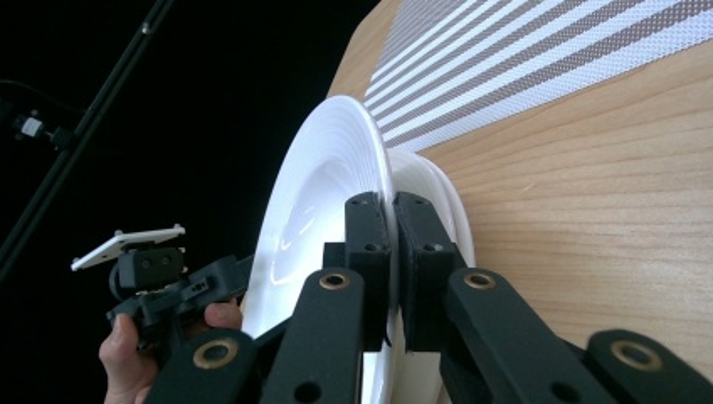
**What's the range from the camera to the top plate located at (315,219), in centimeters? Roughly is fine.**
24 centimeters

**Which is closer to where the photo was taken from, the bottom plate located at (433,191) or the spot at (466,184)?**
The bottom plate located at (433,191)

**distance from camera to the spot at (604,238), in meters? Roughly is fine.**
0.14 meters

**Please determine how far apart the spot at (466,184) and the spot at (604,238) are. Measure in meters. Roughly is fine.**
0.09 meters

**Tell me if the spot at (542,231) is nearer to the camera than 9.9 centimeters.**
No

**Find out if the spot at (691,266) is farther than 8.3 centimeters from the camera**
Yes

